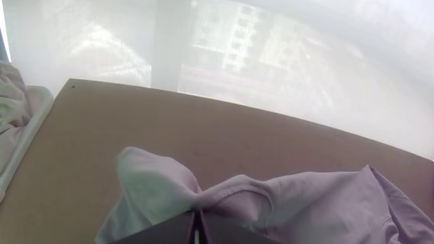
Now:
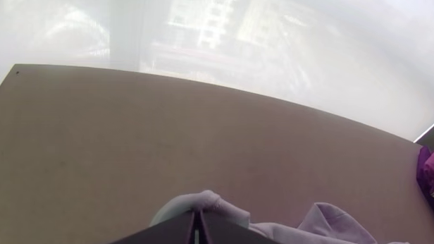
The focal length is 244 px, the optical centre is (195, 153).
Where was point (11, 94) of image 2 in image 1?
[69, 106]
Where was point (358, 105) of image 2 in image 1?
[381, 127]
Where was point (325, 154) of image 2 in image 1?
[352, 171]
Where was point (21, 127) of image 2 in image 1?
[83, 137]
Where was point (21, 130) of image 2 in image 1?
[83, 140]
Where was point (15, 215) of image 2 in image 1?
[80, 216]
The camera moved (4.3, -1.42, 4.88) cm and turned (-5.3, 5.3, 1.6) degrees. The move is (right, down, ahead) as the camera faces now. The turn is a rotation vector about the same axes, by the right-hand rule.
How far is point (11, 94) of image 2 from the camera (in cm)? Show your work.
Same point in image 1: (69, 106)
Lens distortion: too large to triangulate
Depth by eye ≈ 31.8 cm
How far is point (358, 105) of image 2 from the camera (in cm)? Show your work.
Same point in image 1: (381, 127)
Lens distortion: too large to triangulate
Depth by eye ≈ 71.2 cm
